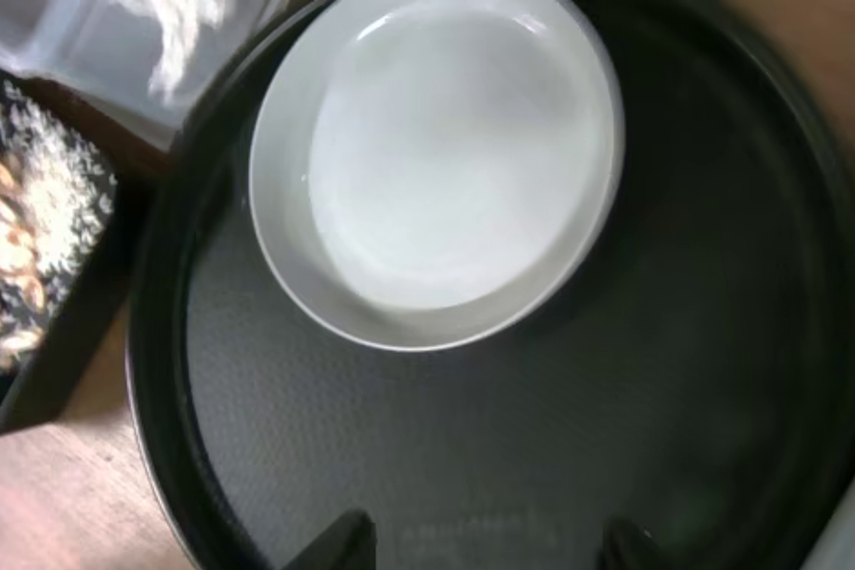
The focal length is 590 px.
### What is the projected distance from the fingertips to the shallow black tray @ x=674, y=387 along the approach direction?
In the gripper's forward direction, the gap from the tips to the shallow black tray @ x=674, y=387 measures 6 in.

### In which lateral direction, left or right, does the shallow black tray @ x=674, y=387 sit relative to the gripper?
The lateral correction needed for the shallow black tray @ x=674, y=387 is to the right.

